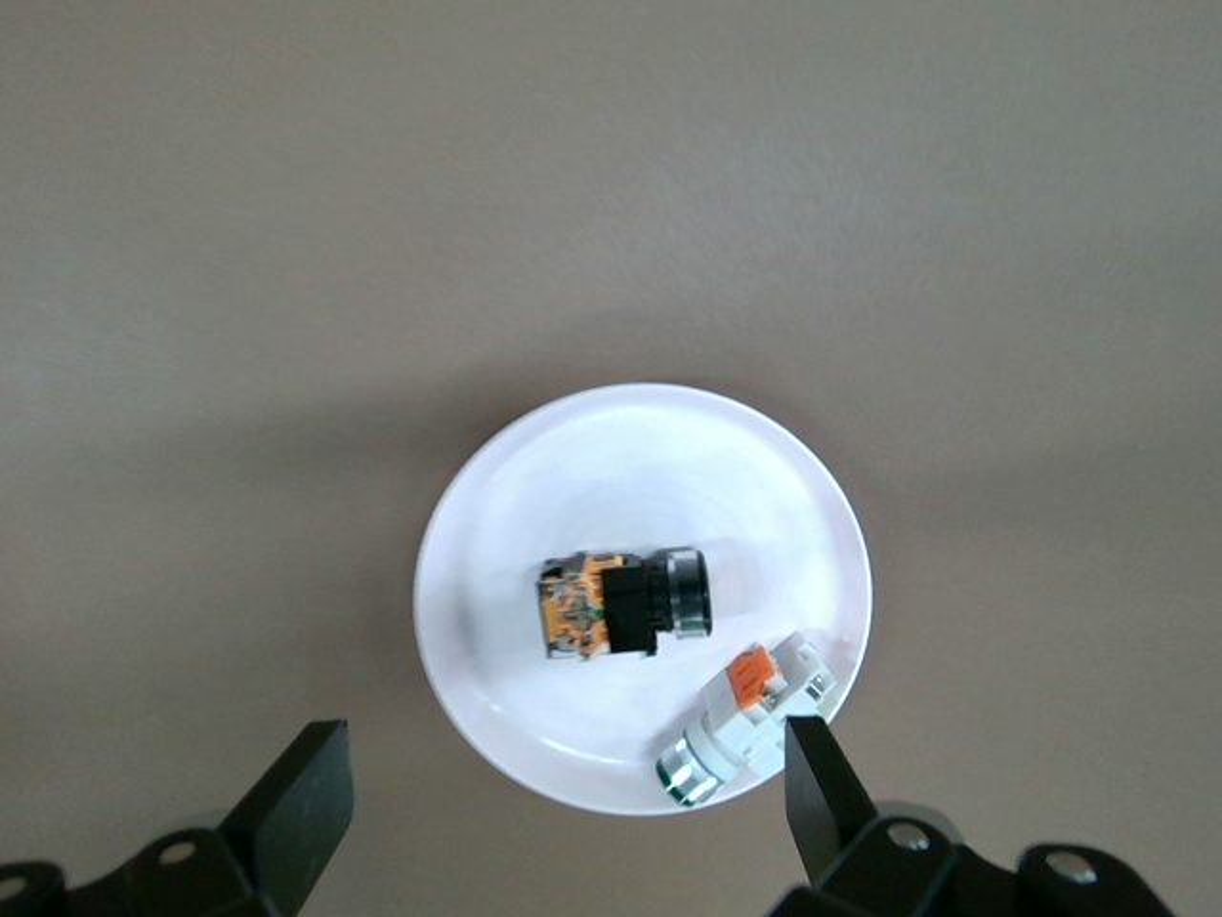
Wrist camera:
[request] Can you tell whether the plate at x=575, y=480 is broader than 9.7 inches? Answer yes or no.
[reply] no
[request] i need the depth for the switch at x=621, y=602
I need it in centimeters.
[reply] 28.8 centimeters
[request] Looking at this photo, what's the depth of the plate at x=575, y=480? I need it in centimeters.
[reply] 30.5 centimeters
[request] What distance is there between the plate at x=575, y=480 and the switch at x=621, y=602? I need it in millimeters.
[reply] 54 millimeters
